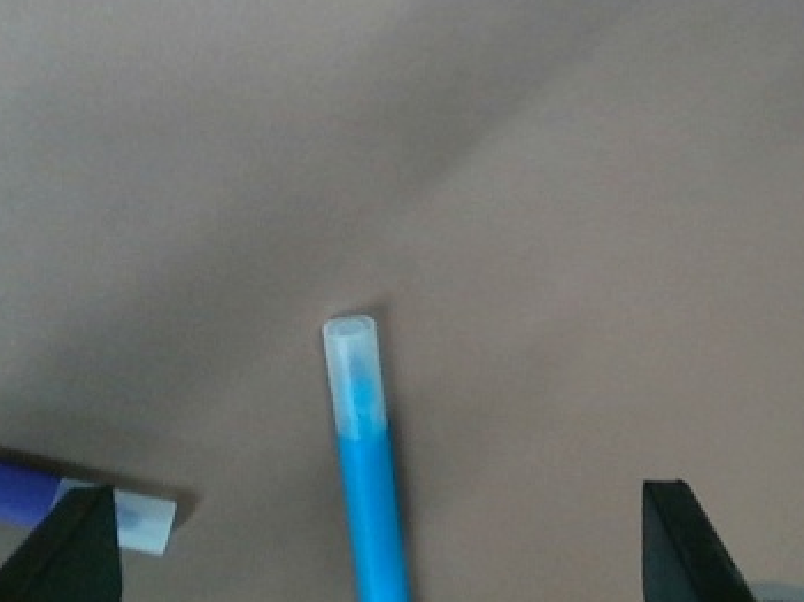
Prompt: Which way and how far, horizontally and vertically, to line the fingers up with the blue marker at (368,504)? (in millimeters)
Response: 9 mm to the left, then 47 mm down

